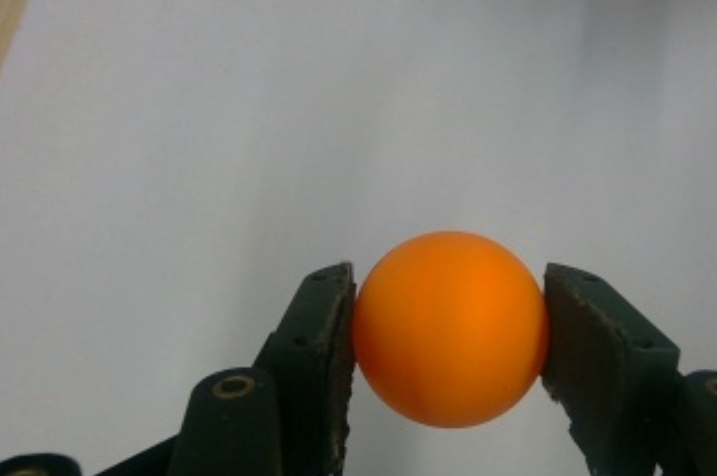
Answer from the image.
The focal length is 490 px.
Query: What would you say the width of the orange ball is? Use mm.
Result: Roughly 34 millimetres.
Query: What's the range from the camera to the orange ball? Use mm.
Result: Roughly 78 millimetres.
